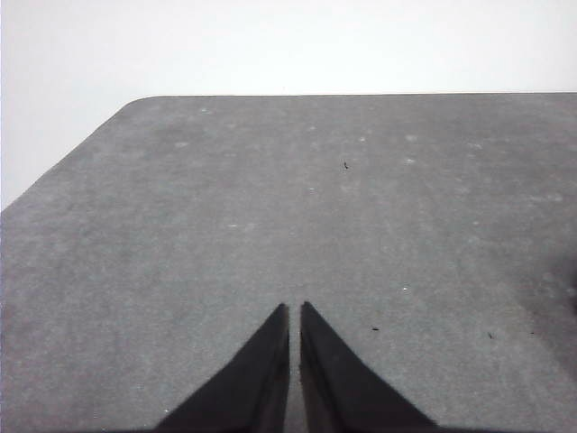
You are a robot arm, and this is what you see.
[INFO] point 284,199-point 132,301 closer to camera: Point 132,301.
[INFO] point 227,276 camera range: 31.9 cm.
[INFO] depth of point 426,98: 69.2 cm.
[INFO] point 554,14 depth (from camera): 65.4 cm.
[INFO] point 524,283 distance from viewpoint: 30.7 cm.
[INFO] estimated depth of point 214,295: 30.2 cm.
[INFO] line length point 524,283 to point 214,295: 23.0 cm.
